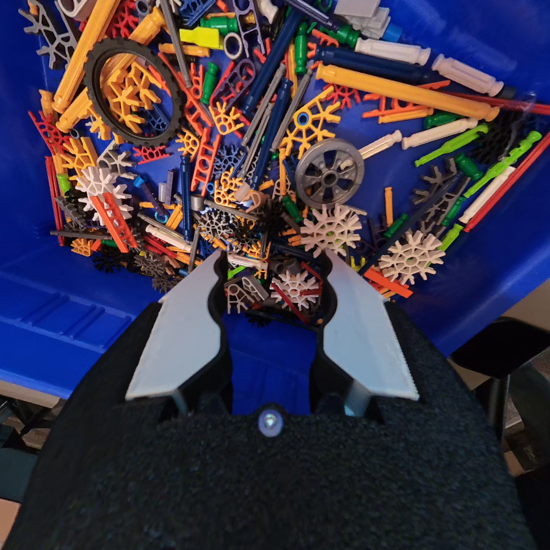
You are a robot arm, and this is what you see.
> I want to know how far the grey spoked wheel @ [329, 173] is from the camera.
5.0 in
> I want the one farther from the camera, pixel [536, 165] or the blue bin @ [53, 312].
The blue bin @ [53, 312]
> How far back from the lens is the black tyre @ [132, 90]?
4.7 in
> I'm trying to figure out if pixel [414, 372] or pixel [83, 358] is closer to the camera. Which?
Pixel [414, 372]
